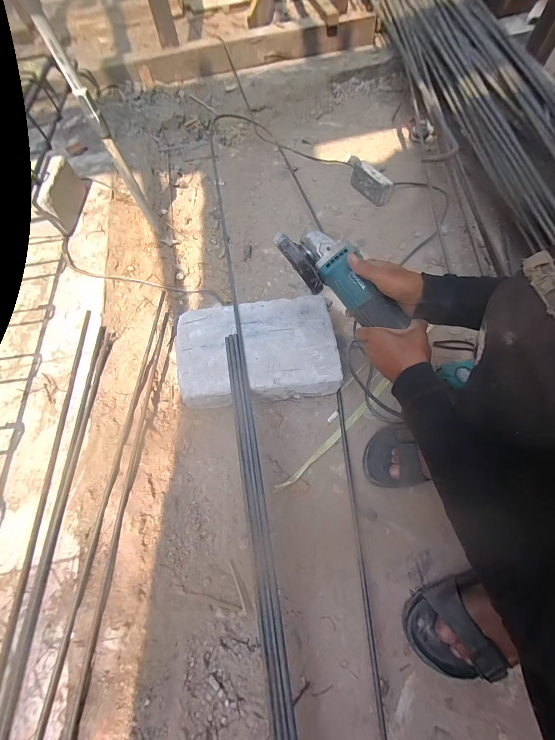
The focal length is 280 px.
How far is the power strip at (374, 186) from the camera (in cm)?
81.9
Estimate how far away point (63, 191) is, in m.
0.756
